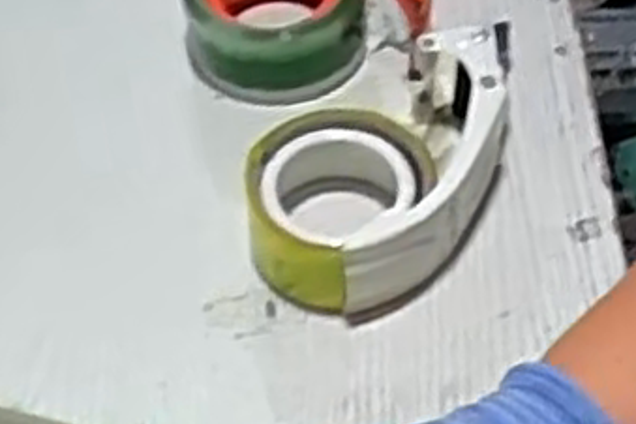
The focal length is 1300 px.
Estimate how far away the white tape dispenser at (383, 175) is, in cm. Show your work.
Edges: (251, 261), (509, 102)
True size ≈ 14.6 cm
Apparent size = √((509 − 251)² + (261 − 102)²) = 303 px
Distance = focal length × true size / apparent size = 1300 × 14.6 / 303 = 62.6 cm
